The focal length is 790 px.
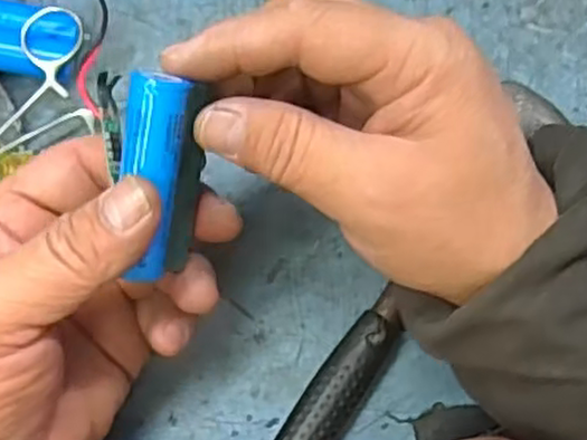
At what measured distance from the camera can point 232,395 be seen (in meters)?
0.34

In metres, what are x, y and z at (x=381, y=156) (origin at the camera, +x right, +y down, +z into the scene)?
(0.027, -0.020, 0.242)

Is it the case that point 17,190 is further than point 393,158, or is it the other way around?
point 17,190

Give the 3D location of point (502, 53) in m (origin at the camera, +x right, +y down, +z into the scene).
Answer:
(0.102, -0.082, 0.379)

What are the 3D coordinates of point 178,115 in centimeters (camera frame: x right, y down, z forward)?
(-3.5, -3.2, 24.5)

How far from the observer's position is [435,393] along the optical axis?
339mm

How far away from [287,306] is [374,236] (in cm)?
11.5

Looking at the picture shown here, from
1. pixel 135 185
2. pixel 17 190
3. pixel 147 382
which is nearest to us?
pixel 135 185

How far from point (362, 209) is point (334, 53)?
4.9 cm

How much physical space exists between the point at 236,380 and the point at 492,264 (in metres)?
0.14

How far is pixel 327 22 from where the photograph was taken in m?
0.24

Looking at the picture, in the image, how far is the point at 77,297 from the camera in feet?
0.78

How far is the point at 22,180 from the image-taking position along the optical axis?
0.918 ft

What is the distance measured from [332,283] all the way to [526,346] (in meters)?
0.12

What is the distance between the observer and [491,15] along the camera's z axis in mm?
385

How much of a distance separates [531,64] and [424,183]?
0.569 ft

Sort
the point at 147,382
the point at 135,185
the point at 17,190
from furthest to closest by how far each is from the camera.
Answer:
the point at 147,382 → the point at 17,190 → the point at 135,185

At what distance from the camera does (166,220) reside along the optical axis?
0.831ft

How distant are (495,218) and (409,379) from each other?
0.387ft

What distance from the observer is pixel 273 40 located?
242mm

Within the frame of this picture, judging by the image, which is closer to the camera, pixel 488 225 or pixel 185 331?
pixel 488 225

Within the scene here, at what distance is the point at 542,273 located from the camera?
245 mm
